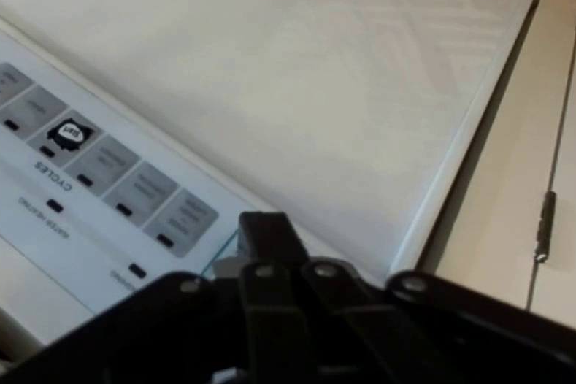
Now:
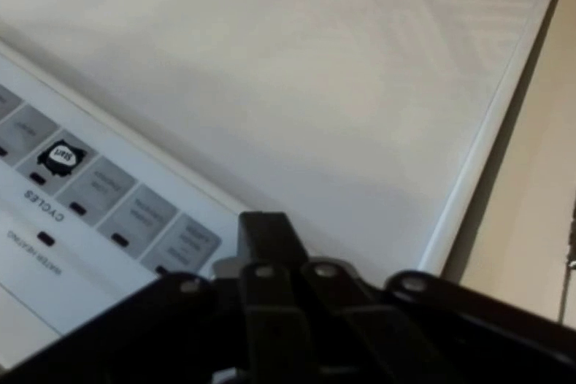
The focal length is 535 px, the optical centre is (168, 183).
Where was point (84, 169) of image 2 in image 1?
[91, 145]
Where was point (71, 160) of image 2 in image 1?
[79, 137]
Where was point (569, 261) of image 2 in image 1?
[537, 255]
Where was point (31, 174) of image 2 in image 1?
[40, 147]
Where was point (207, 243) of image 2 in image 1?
[205, 216]
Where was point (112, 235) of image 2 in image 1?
[117, 205]
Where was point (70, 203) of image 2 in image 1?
[77, 175]
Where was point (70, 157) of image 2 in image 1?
[78, 134]
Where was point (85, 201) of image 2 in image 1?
[92, 173]
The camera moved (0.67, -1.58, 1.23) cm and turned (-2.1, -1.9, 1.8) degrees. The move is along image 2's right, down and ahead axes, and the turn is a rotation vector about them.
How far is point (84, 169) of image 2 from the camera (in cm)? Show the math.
In image 1: (91, 145)
Lens distortion: small
Without the rotation = (91, 145) rotated by (2.1, 1.9, -1.8) degrees = (107, 128)
Disparity in y = 128 − 169 = -41 px
Pixels from centre = 128 − 183 = -55 px
Depth = (focal length × move down − pixels from centre × move ahead) ÷ disparity = (535 × (-1.58) − (-55) × 1.23) ÷ (-41) = (-845.3 − (-67.65)) ÷ (-41) = -777.65 ÷ (-41) = 19.0 cm
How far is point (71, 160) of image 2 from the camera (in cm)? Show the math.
In image 1: (79, 137)
Lens distortion: small
Without the rotation = (79, 137) rotated by (2.1, 1.9, -1.8) degrees = (95, 120)
Disparity in y = 120 − 160 = -40 px
Pixels from centre = 120 − 183 = -63 px
Depth = (focal length × move down − pixels from centre × move ahead) ÷ disparity = (535 × (-1.58) − (-63) × 1.23) ÷ (-40) = (-845.3 − (-77.49)) ÷ (-40) = -767.81 ÷ (-40) = 19.2 cm
